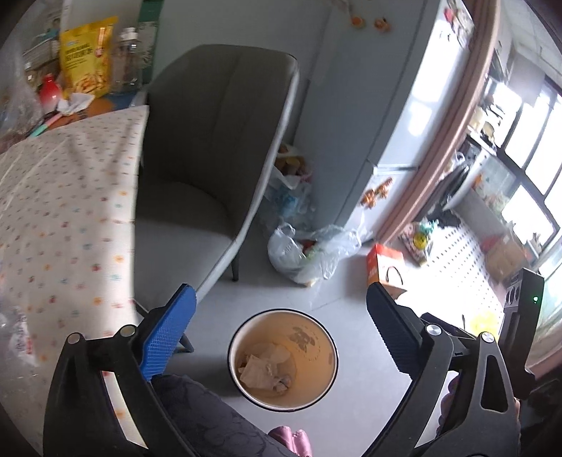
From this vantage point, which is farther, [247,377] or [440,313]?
[440,313]

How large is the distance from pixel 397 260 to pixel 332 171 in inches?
25.23

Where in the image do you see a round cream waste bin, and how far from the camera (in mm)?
(317, 327), 480 mm

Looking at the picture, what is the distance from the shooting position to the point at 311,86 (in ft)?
2.936

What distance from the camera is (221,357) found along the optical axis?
2.370ft

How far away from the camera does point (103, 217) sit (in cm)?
16.9

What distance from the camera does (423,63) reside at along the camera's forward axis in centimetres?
44.4

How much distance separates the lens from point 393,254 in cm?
114.8

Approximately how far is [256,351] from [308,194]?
71.5cm

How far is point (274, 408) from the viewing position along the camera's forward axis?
33.0cm

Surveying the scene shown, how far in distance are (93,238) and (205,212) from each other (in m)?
0.461

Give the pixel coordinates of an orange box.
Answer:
[384, 266]

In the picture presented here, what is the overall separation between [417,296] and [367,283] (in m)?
0.391

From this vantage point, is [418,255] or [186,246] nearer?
[186,246]

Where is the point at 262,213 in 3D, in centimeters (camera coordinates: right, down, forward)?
(-9.4, -7.6, 113.2)

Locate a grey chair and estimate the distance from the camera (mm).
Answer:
(209, 166), 622 mm

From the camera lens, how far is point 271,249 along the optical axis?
36.35 inches

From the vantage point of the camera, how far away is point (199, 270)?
480 mm

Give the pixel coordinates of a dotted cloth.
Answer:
[65, 195]

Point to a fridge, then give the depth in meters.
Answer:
(352, 102), 0.740 meters

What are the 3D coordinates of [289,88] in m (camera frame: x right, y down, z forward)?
(0.018, -0.304, 0.411)
